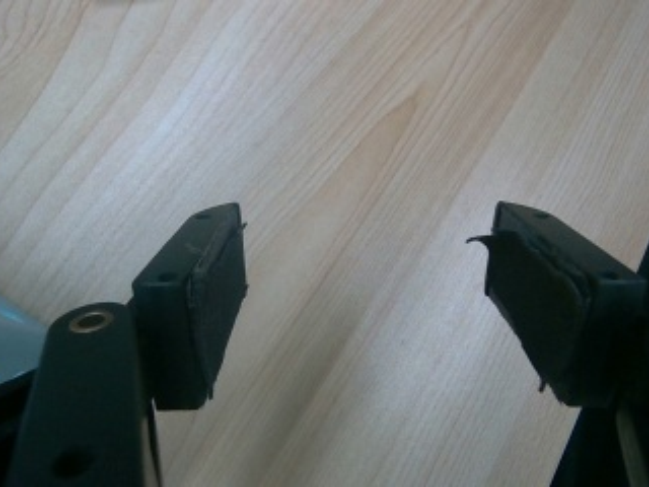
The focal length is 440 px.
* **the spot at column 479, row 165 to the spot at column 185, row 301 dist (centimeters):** 15
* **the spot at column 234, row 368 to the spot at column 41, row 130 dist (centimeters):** 12
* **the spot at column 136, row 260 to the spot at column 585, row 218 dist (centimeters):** 19
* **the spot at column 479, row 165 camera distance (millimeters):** 189
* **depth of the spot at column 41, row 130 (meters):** 0.17
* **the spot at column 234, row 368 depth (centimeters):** 16
